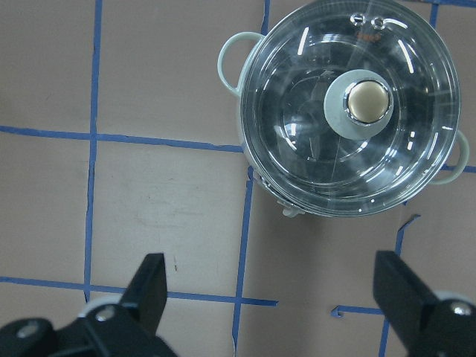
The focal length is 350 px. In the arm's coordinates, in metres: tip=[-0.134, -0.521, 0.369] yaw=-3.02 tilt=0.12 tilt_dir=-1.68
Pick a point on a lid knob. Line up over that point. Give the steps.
Lid knob: at (369, 98)
Where the gripper would land: (251, 181)
Error right in the image ≈ 0.104 m
Error up in the image ≈ 0.093 m
Image right, in the arm's axes = (cos(yaw), sin(yaw)) = (cos(-3.02), sin(-3.02)) = (-0.993, -0.121)
Image up, in the arm's axes = (-sin(yaw), cos(yaw)) = (0.121, -0.993)
Move = error right × image right + error up × image up = 0.104 × (-0.993, -0.121) + 0.093 × (0.121, -0.993) = (-0.092, -0.105) m
New position = tip + move = (-0.134, -0.521) + (-0.092, -0.105) = (-0.226, -0.626) m
Length of the move = √((-0.092)² + (-0.105)²) = 0.140 m
Lined up already (within 0.02 m)? 0.140 ≥ 0.02, so no
